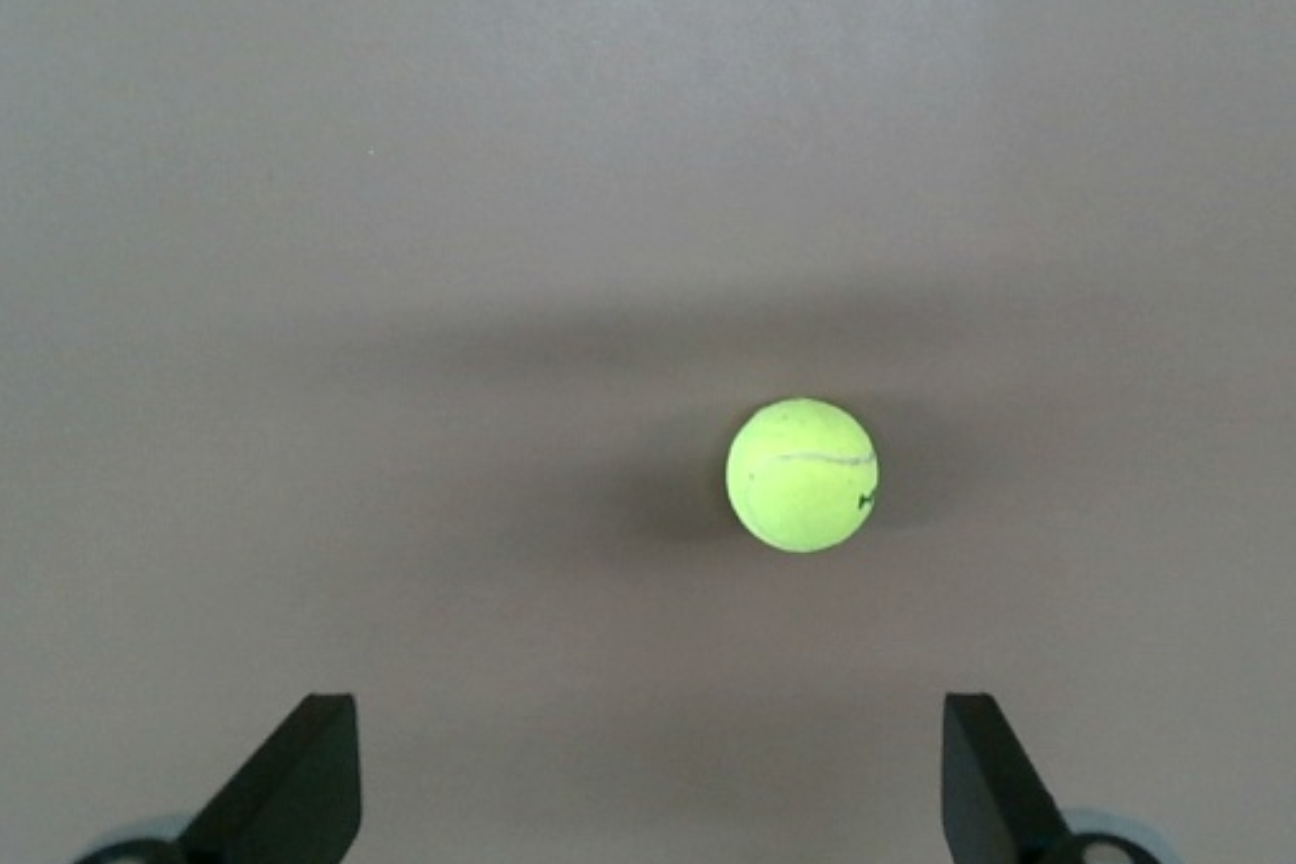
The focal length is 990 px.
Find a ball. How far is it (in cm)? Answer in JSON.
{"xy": [801, 466], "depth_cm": 40.7}
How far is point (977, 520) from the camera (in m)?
0.471
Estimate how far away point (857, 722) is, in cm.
49.2
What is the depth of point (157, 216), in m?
0.436
